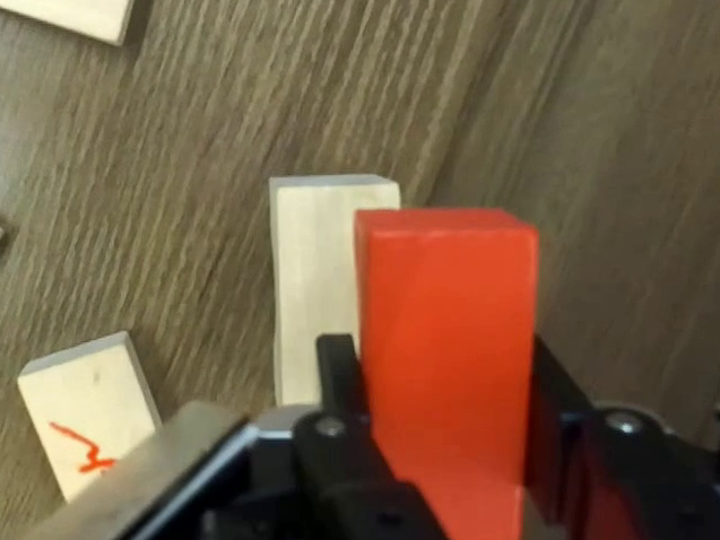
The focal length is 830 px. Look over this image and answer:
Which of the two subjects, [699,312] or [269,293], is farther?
[699,312]

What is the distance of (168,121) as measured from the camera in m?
0.217

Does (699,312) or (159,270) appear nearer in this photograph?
(159,270)

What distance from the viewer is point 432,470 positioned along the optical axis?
15.6cm

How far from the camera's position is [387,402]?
0.154 meters

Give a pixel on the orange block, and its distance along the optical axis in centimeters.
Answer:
[450,306], 15.2 centimeters

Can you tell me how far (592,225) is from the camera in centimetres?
24.3

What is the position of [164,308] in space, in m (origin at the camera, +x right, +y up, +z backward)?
(-0.054, -0.011, -0.226)

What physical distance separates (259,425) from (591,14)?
0.160 metres

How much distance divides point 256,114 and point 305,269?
49 mm

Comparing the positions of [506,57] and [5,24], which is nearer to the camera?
[5,24]

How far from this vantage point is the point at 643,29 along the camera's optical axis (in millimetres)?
235

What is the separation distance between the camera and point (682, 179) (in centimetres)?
24.5

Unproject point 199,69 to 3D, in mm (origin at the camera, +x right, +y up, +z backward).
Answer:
(-42, 53, -216)

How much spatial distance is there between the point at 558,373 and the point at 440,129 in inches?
3.92

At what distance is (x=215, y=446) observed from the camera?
0.375ft

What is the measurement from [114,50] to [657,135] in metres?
0.151

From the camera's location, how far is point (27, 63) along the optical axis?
208mm
